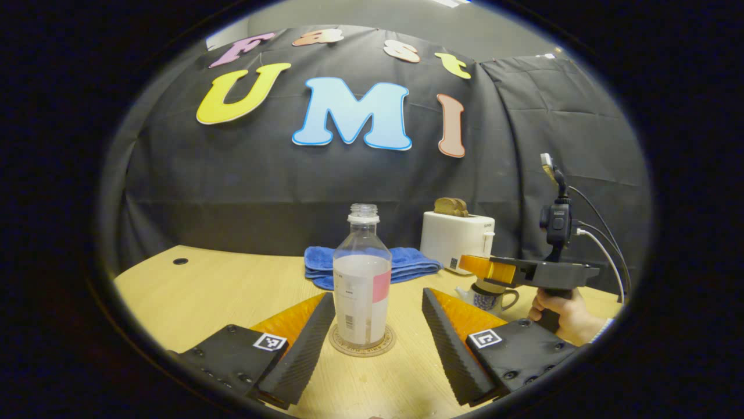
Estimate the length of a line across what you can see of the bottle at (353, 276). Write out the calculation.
Actual size ≈ 5.5 cm
Endpoints: (333, 276), (390, 276)
Apparent size = 390 − 333 = 57 px
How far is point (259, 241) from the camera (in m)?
0.50
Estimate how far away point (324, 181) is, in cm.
52.7
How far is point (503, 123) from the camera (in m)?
0.67
